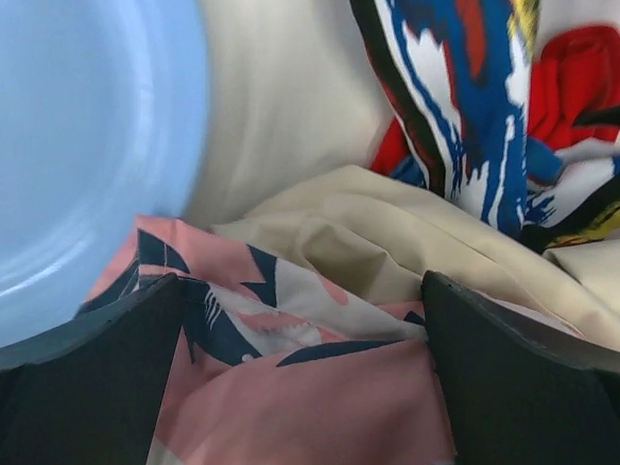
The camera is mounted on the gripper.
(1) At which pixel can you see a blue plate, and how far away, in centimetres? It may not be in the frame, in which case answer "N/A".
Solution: (x=62, y=134), 15 cm
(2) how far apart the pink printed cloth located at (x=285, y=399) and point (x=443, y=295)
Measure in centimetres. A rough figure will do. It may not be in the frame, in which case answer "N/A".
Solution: 6
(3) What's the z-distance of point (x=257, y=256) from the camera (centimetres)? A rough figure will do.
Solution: 14
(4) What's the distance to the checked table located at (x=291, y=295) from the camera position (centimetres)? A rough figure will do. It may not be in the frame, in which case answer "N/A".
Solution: N/A
